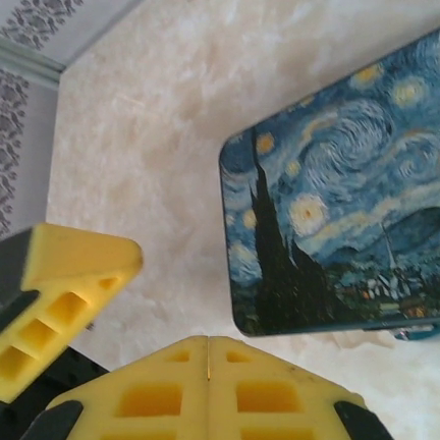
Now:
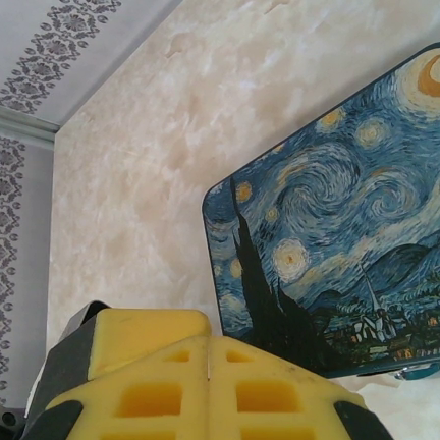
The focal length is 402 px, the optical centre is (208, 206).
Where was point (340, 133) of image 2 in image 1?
[375, 91]
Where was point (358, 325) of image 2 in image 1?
[371, 282]
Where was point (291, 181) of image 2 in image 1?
[317, 136]
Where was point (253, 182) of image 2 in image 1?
[276, 135]
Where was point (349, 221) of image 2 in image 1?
[375, 180]
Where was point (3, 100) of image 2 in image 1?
[9, 32]
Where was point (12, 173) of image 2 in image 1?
[14, 110]
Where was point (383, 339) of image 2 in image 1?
[396, 297]
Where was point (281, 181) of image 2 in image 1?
[306, 135]
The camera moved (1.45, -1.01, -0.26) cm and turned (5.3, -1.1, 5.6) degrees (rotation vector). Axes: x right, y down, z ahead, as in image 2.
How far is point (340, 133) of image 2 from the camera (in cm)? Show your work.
Match in image 1: (375, 91)
Lens distortion: small
With the camera's turn undone = (375, 91) rotated by (-5.3, 1.1, -5.6) degrees = (370, 114)
Shift in x = 370 − 340 = 30 px
Pixels from centre = 370 − 208 = 162 px
Depth = (focal length × move right − pixels from centre × move ahead) / shift = (402 × 1.45 − 162 × (-0.26)) / 30 = (582.9 − (-42.12)) / 30 = 625.02 / 30 = 20.8 cm
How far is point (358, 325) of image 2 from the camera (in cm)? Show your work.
Match in image 1: (371, 282)
Lens distortion: small
With the camera's turn undone = (371, 282) rotated by (-5.3, 1.1, -5.6) degrees = (392, 305)
Shift in x = 392 − 358 = 34 px
Pixels from centre = 392 − 208 = 184 px
Depth = (focal length × move right − pixels from centre × move ahead) / shift = (402 × 1.45 − 184 × (-0.26)) / 34 = (582.9 − (-47.84)) / 34 = 630.74 / 34 = 18.6 cm
